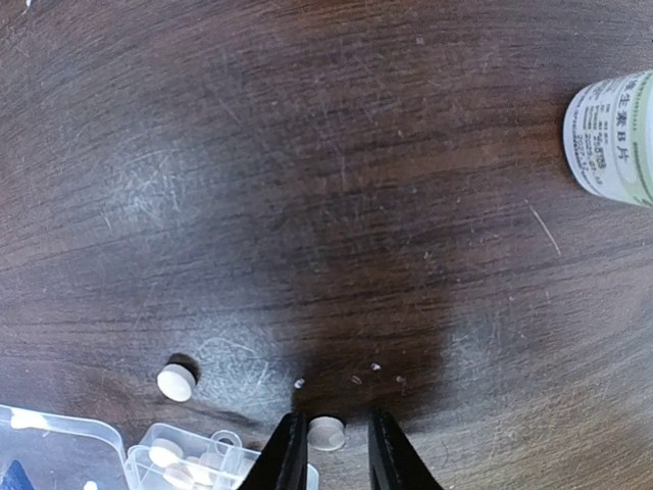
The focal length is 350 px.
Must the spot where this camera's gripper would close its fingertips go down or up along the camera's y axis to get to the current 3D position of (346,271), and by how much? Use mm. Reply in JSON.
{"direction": "up", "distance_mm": 48}

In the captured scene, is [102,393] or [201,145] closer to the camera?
[201,145]

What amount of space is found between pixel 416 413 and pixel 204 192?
84mm

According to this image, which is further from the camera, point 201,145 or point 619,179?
point 201,145

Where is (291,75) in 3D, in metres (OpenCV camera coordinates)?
(-0.009, -0.037, 0.070)

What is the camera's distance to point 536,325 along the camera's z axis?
0.270 feet

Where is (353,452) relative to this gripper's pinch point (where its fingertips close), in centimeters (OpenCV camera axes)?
(0.5, 1.2, 0.4)

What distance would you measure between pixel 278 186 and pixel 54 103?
74 mm

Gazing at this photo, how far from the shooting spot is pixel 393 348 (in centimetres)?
8.5

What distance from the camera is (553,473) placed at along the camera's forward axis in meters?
0.099

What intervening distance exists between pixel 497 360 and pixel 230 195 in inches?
3.27

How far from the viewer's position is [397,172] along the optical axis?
2.94 inches

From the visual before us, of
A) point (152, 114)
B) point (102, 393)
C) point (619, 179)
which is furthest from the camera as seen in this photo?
point (102, 393)

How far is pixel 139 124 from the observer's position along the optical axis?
74 millimetres

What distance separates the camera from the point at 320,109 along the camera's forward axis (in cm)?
7.2

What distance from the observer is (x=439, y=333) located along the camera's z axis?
84mm

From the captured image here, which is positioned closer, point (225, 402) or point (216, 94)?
point (216, 94)

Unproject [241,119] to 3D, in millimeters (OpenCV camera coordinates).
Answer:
(-20, -28, 73)

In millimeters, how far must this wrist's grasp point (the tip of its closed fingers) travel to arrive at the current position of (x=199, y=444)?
47

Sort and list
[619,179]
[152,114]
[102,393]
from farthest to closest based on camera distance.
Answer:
[102,393]
[152,114]
[619,179]

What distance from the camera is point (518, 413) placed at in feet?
0.296

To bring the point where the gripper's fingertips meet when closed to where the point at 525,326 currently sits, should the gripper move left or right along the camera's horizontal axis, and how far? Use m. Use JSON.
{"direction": "right", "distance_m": 0.052}

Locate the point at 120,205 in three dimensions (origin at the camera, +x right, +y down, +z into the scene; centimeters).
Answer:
(-5.5, -1.0, 7.9)

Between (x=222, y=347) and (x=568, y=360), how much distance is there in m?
0.103

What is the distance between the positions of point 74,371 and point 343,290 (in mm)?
103

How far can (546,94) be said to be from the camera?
68mm

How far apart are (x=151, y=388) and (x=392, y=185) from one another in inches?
3.72
